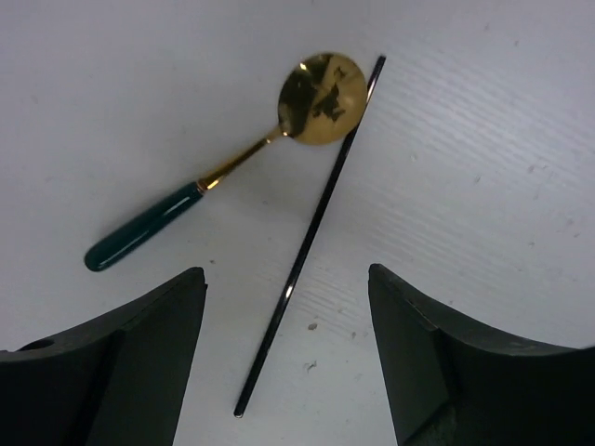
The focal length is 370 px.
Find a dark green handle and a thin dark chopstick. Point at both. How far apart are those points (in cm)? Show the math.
Dark green handle: at (143, 227), depth ≈ 20.9 cm
Thin dark chopstick: at (300, 259), depth ≈ 21.2 cm
Offset across the image ≈ 9.2 cm
Depth offset = 21.2 - 20.9 = 0.3 cm
Distance = √(offset across the image² + depth offset²) = √(9.2² + 0.3²) = 9.2 cm
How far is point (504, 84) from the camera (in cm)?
17.7
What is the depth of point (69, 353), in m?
0.065
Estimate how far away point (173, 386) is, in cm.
11.0
